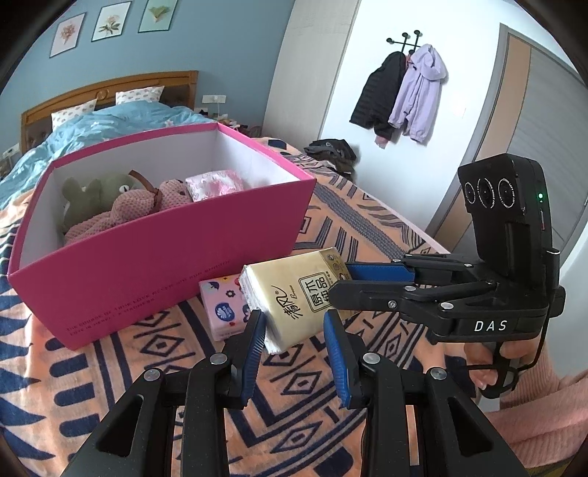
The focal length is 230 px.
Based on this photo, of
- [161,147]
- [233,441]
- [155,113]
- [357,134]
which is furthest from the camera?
[357,134]

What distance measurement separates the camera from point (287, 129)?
1.976 metres

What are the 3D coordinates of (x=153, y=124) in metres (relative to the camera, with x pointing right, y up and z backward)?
(-0.938, 0.878, -1.078)

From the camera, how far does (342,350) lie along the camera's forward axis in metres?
0.082

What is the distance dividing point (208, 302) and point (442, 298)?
170 millimetres

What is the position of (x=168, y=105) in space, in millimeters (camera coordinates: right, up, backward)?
(-1082, 1295, -1370)

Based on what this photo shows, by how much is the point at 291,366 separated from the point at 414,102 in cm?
145.8

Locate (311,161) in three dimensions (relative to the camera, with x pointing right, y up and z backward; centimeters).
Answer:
(4.2, 24.8, -54.7)

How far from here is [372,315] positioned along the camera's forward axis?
0.776 ft

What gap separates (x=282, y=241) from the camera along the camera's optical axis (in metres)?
0.248

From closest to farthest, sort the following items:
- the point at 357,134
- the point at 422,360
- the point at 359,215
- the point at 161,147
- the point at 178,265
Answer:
1. the point at 178,265
2. the point at 422,360
3. the point at 161,147
4. the point at 359,215
5. the point at 357,134

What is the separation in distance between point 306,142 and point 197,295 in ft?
6.530

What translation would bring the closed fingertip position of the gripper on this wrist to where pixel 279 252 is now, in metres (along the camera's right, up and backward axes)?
(-0.018, 0.040, -0.128)

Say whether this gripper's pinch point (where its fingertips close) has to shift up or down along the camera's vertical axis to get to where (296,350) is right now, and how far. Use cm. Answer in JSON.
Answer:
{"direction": "down", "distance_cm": 4.9}

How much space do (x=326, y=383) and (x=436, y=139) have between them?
4.814 ft

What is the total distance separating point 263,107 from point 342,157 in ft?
4.277

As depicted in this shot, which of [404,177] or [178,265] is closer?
[178,265]

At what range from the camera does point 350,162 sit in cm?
152.9

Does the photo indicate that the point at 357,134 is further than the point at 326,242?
Yes

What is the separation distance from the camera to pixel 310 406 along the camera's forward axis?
151 mm

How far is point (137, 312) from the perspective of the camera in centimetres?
15.7

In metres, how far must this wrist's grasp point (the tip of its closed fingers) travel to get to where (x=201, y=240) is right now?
0.093

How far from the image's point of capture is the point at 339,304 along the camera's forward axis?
0.131 meters

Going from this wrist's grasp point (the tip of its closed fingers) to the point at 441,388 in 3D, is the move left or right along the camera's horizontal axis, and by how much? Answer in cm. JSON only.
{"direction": "right", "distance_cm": 4.9}

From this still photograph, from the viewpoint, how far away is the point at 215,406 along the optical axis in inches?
2.09

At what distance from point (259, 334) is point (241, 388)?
0.036m

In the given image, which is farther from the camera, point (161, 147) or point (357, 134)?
point (357, 134)
